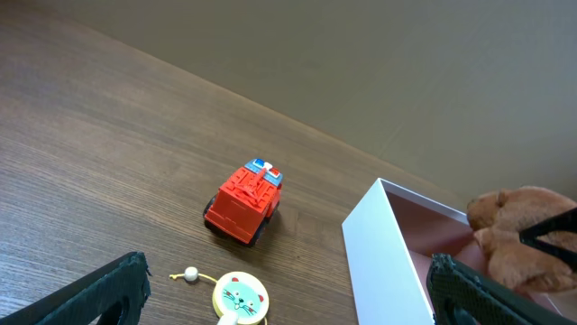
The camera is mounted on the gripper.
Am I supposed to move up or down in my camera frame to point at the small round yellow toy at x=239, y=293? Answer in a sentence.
The gripper, to aim squarely at the small round yellow toy at x=239, y=293, must move in the image down.
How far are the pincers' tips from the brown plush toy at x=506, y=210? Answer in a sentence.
The separation between the fingertips and the brown plush toy at x=506, y=210 measures 0.318 metres.
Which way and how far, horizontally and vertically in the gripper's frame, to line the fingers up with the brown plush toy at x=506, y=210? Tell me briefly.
Move 0.233 metres to the right and 0.110 metres down.
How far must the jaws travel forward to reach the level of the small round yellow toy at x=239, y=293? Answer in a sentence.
Measured along the approach axis, the fingertips are short of the small round yellow toy at x=239, y=293 by 0.109 metres.
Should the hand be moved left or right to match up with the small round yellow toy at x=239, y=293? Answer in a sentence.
Measured against the claw, the small round yellow toy at x=239, y=293 lies left.
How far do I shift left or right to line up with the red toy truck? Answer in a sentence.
For the fingers to line up with the red toy truck, the hand should shift 0.044 metres to the left.
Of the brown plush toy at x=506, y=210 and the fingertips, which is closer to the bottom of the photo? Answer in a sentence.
The fingertips are nearer the bottom of the photo than the brown plush toy at x=506, y=210.
